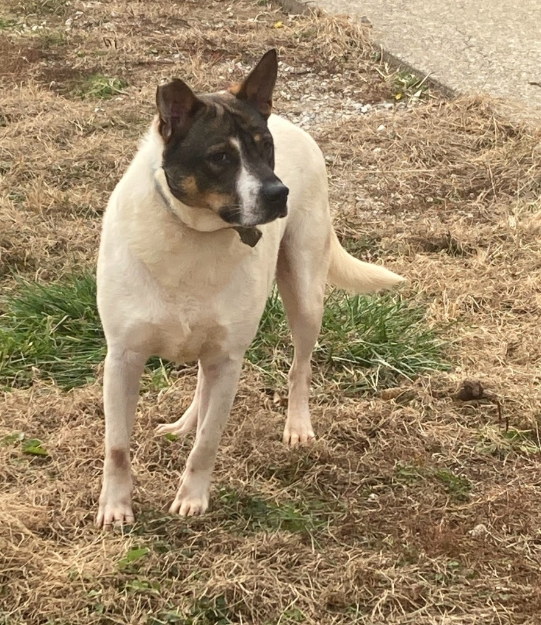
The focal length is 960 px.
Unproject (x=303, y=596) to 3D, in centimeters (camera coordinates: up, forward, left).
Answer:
(-87, 296, -10)

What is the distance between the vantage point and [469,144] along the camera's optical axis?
21.7 ft

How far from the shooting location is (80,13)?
29.9 feet

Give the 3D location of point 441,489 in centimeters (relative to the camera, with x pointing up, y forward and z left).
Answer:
(-66, 358, -64)

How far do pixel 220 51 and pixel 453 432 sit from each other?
5206mm

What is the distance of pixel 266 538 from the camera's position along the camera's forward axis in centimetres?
316

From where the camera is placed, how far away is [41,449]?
11.9 feet

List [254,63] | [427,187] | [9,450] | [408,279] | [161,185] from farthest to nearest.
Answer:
[254,63]
[427,187]
[408,279]
[9,450]
[161,185]

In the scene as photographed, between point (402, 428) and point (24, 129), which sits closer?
point (402, 428)

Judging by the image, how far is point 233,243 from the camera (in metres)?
3.02

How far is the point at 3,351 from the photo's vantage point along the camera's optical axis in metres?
4.13

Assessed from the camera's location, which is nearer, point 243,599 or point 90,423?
point 243,599

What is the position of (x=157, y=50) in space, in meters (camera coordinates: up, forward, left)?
(2.24, 8.24, 0.97)

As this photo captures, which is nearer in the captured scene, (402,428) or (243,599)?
(243,599)

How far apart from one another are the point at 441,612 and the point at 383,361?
1.50m

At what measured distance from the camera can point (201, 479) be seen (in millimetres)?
3283

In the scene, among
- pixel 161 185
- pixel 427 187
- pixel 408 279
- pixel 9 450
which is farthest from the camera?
pixel 427 187

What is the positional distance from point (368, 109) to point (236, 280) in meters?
4.54

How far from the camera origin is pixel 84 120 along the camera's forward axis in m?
6.73

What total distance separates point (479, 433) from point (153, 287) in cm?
163

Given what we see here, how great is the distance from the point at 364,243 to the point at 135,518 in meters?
2.66

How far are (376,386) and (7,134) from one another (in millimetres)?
3545

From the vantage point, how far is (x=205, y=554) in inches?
122
